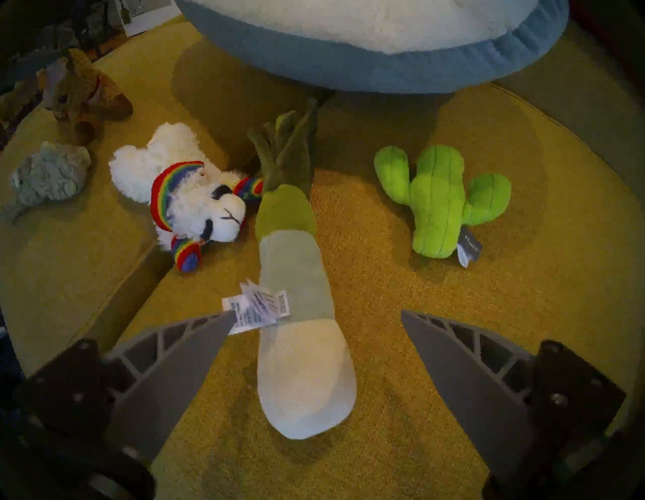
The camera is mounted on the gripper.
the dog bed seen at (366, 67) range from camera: 18 centimeters
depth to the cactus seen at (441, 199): 17 centimeters
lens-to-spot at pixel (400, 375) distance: 15 centimeters
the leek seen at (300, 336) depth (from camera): 12 centimeters
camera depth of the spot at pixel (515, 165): 23 centimeters
